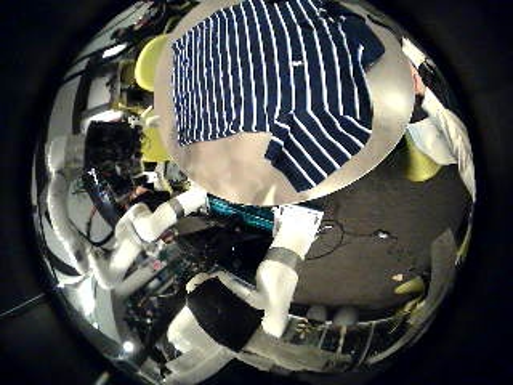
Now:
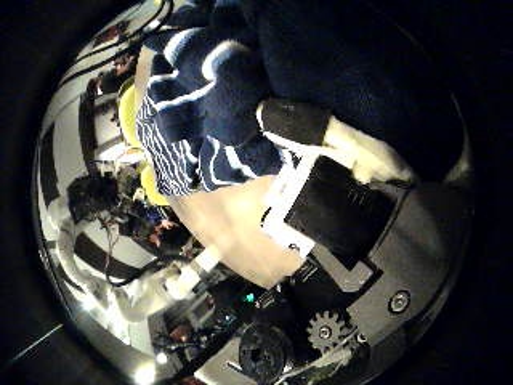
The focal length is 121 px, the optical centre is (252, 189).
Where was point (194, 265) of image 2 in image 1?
[174, 202]
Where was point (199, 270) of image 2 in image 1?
[178, 208]
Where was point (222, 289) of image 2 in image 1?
[199, 236]
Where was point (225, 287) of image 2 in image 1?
[202, 235]
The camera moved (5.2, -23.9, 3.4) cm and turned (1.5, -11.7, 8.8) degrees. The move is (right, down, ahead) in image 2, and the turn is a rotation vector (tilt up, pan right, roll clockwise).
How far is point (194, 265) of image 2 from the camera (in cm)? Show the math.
Match in image 1: (174, 202)
Lens distortion: too large to triangulate
Depth by eye ~ 46.4 cm
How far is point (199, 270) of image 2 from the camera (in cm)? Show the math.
Match in image 1: (178, 208)
Lens distortion: too large to triangulate
Depth by eye ~ 46.0 cm
